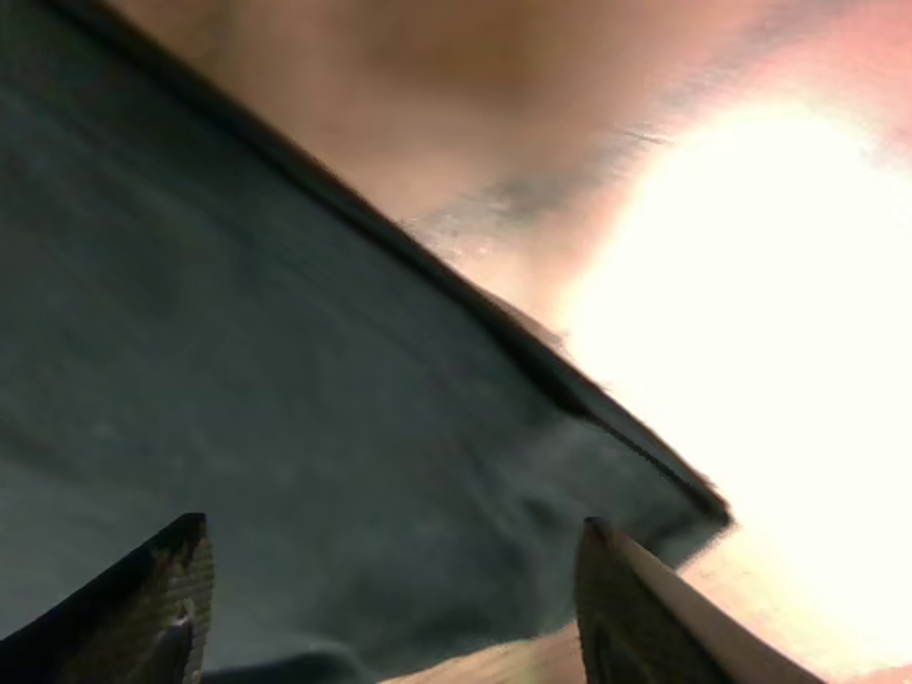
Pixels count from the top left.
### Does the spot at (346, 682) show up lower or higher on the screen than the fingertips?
lower

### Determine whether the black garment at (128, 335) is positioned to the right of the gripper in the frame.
no

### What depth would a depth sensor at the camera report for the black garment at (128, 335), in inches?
5.2

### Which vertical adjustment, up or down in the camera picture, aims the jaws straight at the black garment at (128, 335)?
up

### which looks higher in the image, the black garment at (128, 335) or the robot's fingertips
the black garment at (128, 335)

